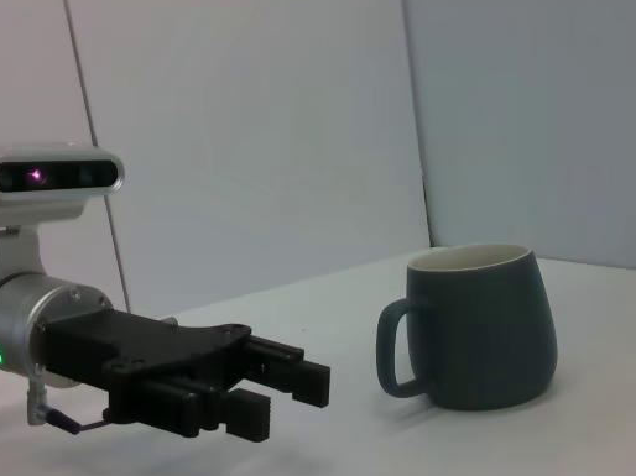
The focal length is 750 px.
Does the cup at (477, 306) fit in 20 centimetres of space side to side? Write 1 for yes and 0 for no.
1
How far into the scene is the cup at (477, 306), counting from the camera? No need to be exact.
about 18 inches
